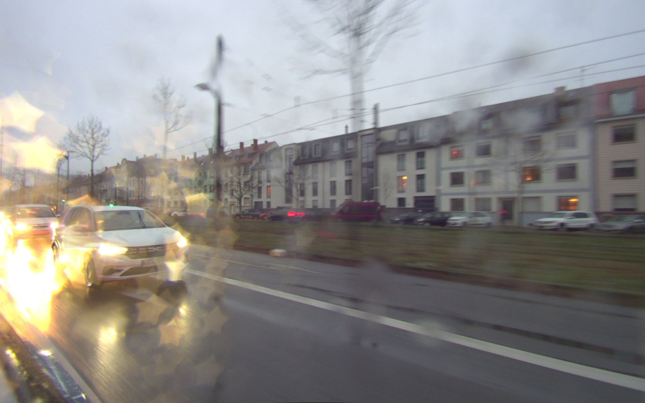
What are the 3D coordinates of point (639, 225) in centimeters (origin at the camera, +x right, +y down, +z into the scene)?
(2064, 156, 2147)

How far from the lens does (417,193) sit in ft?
139

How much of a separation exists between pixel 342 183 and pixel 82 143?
3263 cm

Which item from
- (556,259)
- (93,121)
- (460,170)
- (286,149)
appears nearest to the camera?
(556,259)

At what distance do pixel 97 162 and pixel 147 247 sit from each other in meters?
25.7

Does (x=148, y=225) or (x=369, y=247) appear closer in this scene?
(x=148, y=225)

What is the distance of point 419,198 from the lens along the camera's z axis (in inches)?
1664

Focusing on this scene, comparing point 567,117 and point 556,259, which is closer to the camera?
point 556,259

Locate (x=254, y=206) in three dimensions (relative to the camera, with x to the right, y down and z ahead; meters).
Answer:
(-12.19, 1.15, 64.69)

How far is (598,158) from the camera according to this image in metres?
30.6

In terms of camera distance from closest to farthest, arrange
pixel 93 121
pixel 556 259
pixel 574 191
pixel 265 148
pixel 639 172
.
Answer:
pixel 556 259, pixel 93 121, pixel 639 172, pixel 574 191, pixel 265 148

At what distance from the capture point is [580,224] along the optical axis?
78.0 ft

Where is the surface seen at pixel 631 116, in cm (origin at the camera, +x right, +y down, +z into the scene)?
(2708, -707, 2895)

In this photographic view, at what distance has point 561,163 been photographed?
32.5 m

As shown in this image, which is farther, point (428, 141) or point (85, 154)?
point (428, 141)

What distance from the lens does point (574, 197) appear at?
31.8 m

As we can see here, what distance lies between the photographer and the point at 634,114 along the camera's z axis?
28.8 m

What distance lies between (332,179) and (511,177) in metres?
24.5

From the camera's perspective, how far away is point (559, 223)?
23.4 meters

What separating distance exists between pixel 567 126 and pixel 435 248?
30.6m

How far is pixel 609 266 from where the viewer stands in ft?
22.8

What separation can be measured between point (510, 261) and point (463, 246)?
3579 mm

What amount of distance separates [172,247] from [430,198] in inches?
1509
